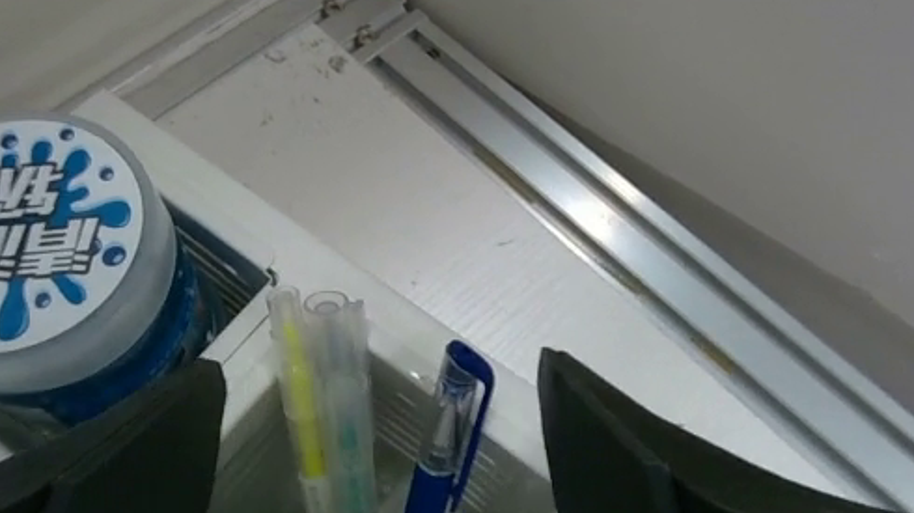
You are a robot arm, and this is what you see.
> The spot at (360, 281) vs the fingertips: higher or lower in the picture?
higher
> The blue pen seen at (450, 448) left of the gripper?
nope
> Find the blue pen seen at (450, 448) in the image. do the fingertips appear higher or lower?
higher
